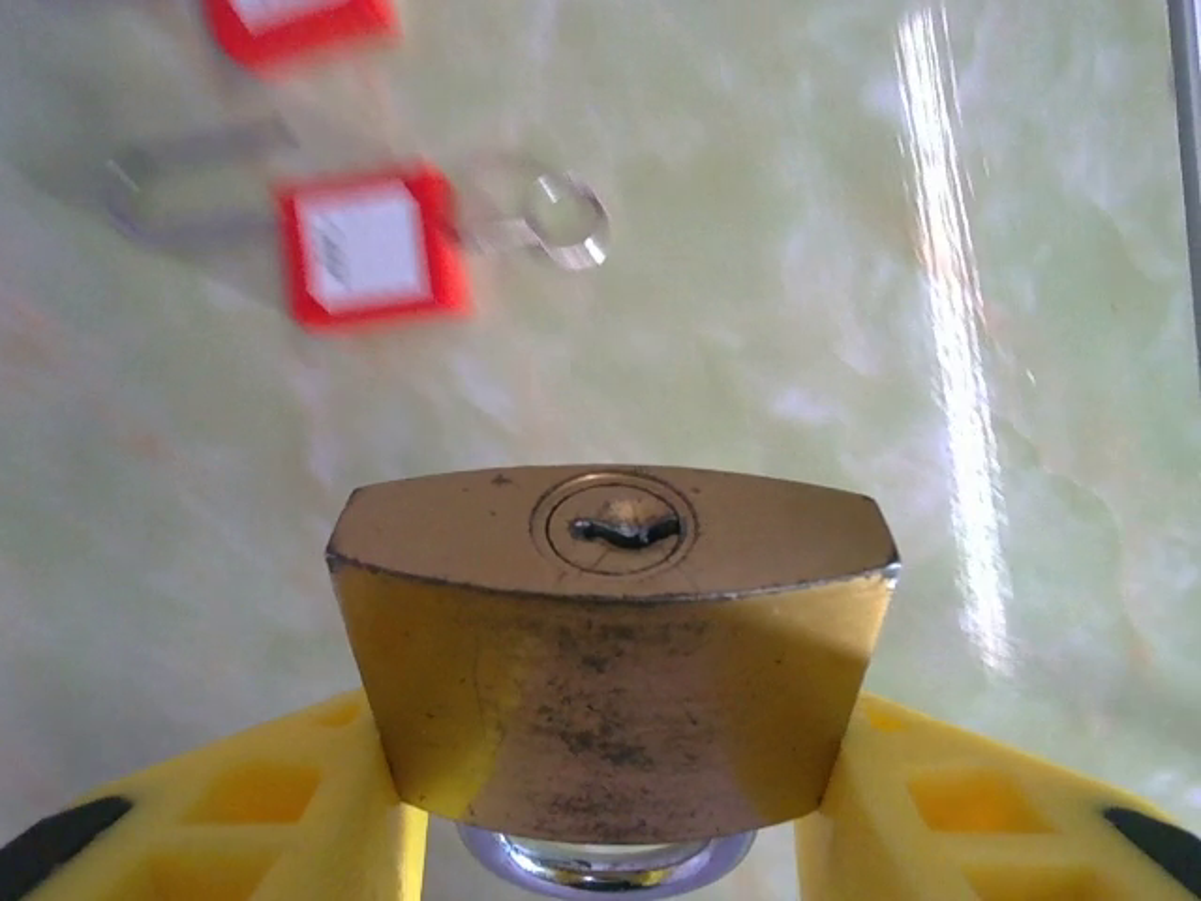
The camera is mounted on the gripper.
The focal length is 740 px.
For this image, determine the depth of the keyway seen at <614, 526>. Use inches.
About 2.5 in.
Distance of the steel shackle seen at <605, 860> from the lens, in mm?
Somewhere near 81 mm.
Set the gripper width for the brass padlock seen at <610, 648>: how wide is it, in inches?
Around 1.8 in across.
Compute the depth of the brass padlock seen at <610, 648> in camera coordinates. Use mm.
About 59 mm from the camera.
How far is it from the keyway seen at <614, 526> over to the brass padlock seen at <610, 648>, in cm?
About 1.0 cm, straight-line.
